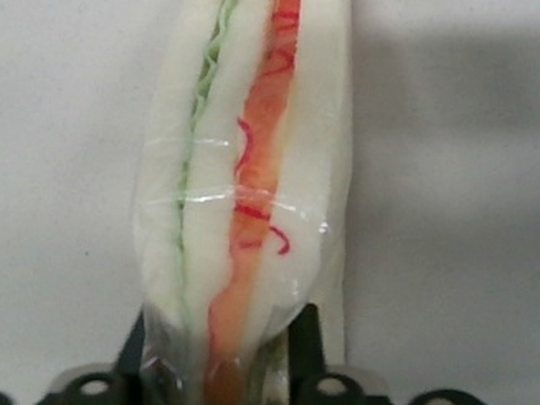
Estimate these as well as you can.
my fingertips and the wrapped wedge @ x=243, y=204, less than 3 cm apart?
no

